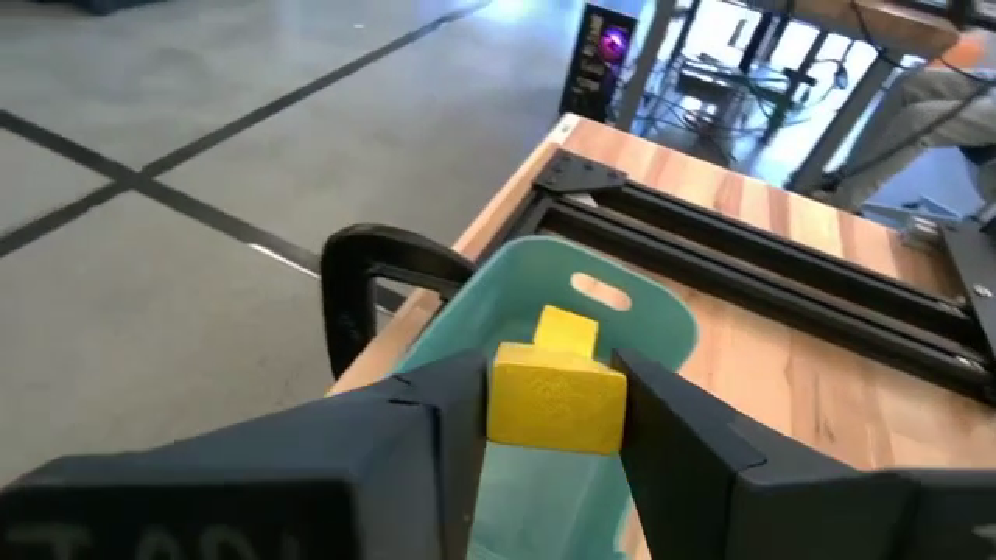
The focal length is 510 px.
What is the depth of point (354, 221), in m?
1.616
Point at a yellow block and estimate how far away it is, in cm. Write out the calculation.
Location: (557, 400)
Opposite edges: (491, 391), (625, 408)
Span in pixels = sqrt((625 - 491)**2 + (408 - 391)**2) = 135 px
True span ~ 2.5 cm
Distance = focal length * true span / span in pixels = 510 * 2.5 / 135 = 9.4 cm
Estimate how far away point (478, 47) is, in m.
2.803
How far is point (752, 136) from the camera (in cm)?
236.4
